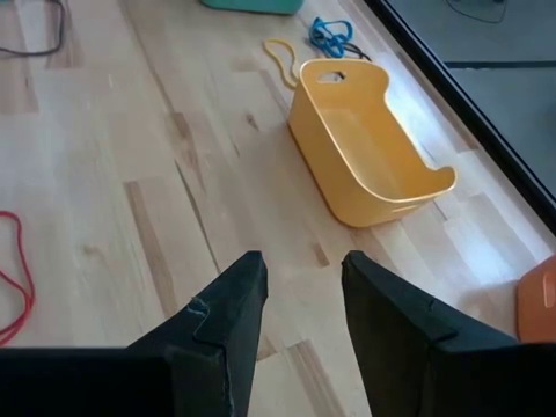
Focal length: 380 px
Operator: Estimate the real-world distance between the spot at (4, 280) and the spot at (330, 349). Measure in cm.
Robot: Approximately 21.3 centimetres.
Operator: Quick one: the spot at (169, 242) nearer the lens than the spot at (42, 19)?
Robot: yep
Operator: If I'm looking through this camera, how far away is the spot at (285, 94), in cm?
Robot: The spot at (285, 94) sits about 39.3 centimetres away.
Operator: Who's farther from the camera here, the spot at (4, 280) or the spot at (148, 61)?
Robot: That's the spot at (148, 61).
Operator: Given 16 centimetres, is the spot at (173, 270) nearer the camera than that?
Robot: nope
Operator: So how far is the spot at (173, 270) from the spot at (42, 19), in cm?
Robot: I'd say 27.8 centimetres.
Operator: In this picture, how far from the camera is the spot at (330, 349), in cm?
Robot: Maybe 26.4 centimetres.
